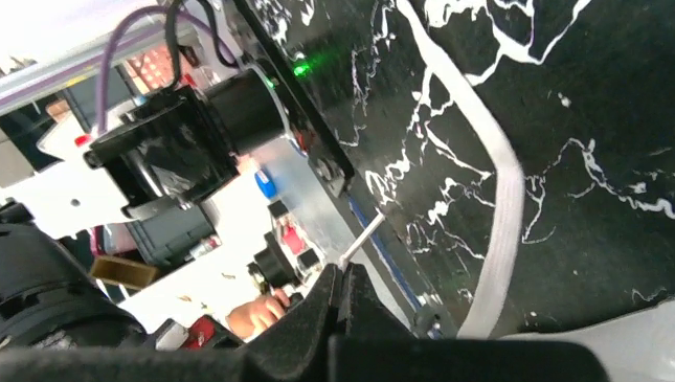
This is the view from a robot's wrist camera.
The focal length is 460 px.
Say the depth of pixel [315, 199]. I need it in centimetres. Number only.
53.8

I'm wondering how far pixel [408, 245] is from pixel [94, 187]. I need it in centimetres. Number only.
23.4

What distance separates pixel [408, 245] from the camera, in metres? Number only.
0.319

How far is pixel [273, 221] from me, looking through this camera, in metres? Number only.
0.895

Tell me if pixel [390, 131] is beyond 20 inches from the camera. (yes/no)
No.

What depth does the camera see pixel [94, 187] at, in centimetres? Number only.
34.6

